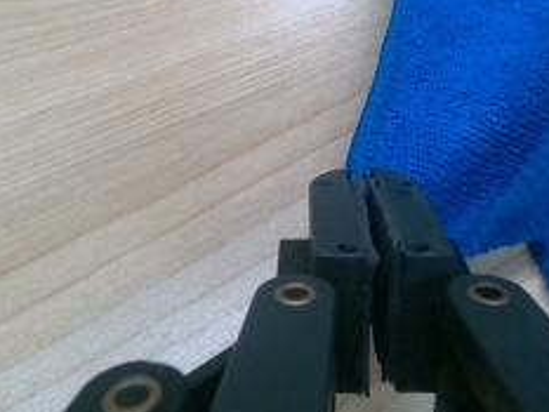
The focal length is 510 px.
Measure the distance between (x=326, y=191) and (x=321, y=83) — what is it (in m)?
0.070

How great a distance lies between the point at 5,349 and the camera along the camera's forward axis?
12.0cm

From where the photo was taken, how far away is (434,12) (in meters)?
0.154

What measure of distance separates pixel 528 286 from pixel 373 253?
51mm

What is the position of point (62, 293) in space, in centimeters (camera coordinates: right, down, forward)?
(-5.0, 2.1, 12.6)

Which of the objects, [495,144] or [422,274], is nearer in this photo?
[422,274]

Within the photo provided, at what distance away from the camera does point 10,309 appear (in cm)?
12.5

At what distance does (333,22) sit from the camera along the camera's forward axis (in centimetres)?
17.0

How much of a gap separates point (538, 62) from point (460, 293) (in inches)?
3.74

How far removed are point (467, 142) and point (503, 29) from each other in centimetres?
5.1

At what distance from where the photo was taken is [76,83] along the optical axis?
15.9 centimetres

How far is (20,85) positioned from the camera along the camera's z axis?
15.8 cm

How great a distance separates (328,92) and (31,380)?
0.354ft

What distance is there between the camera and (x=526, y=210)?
0.347 feet

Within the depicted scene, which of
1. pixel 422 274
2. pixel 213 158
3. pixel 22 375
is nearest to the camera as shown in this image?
pixel 422 274

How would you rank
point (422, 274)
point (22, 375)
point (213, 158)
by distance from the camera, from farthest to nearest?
point (213, 158) → point (22, 375) → point (422, 274)

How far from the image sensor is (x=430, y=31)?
0.149m

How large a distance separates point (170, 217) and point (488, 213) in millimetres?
78

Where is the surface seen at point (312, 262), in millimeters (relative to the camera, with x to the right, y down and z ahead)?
(6, 9, 80)

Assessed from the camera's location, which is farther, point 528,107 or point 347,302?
point 528,107

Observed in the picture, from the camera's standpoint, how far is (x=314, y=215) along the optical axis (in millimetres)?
89

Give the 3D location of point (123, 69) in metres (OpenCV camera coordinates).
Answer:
(-0.047, -0.043, 0.161)
